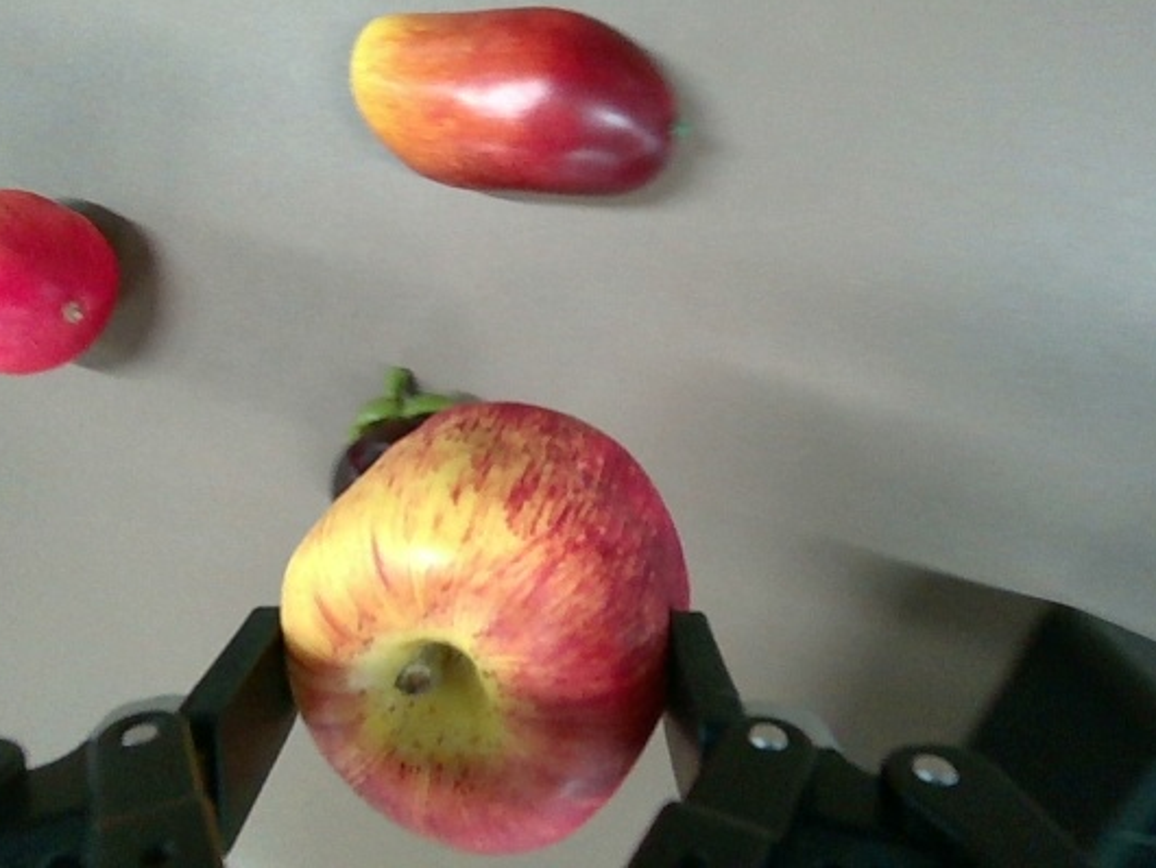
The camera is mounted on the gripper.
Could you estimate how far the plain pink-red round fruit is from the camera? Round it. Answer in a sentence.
In camera coordinates, the plain pink-red round fruit has a depth of 32 centimetres.
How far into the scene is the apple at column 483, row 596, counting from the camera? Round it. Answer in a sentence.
The apple at column 483, row 596 sits 13 centimetres from the camera.
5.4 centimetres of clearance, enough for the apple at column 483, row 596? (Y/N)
N
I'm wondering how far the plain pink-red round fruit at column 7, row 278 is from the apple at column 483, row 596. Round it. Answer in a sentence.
The distance separating the apple at column 483, row 596 and the plain pink-red round fruit at column 7, row 278 is roughly 28 centimetres.
